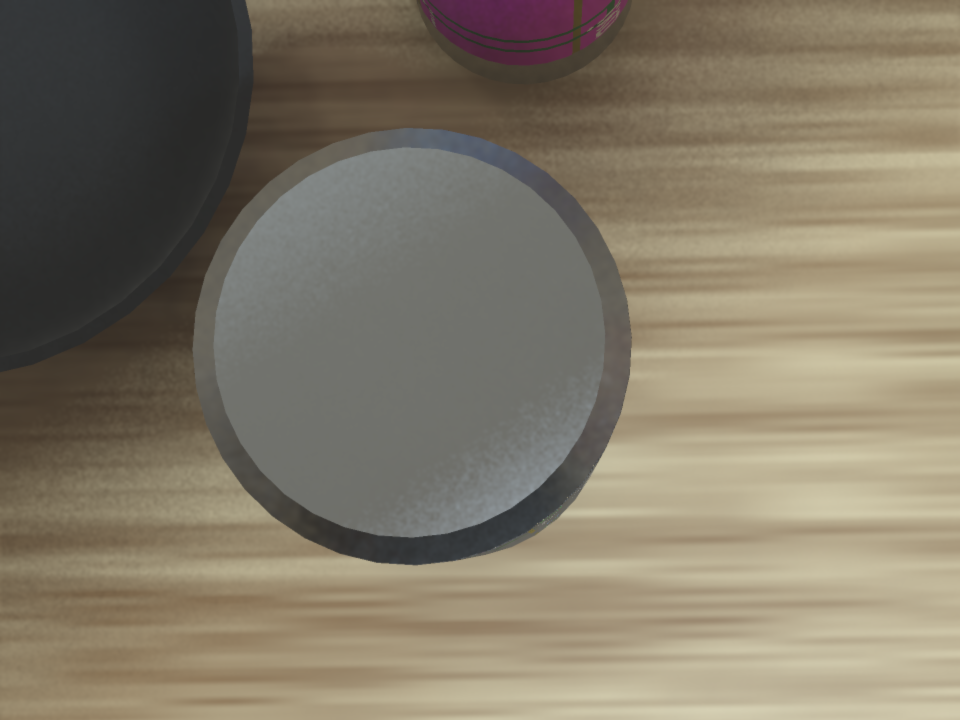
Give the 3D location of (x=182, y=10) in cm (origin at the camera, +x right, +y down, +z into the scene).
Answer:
(-6.6, -7.7, 35.9)

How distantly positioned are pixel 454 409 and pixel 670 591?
0.433 feet

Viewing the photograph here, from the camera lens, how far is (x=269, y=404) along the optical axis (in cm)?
23.9

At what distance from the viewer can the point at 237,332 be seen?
0.789 ft

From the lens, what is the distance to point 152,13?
0.365 metres

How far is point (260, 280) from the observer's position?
24.1 centimetres

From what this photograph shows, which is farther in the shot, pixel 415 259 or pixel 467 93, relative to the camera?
pixel 467 93

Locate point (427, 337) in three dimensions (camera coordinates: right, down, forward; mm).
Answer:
(-8, -3, 239)

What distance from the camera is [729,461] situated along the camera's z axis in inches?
14.03

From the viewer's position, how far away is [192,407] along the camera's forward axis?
363 millimetres

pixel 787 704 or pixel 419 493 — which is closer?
pixel 419 493

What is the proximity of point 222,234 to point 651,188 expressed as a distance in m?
0.097

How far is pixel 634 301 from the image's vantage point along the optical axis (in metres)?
0.361

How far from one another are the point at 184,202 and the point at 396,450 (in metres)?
0.132

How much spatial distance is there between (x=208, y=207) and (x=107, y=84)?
0.055m

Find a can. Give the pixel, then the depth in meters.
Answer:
(412, 347), 0.239 meters

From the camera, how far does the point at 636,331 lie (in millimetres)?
361
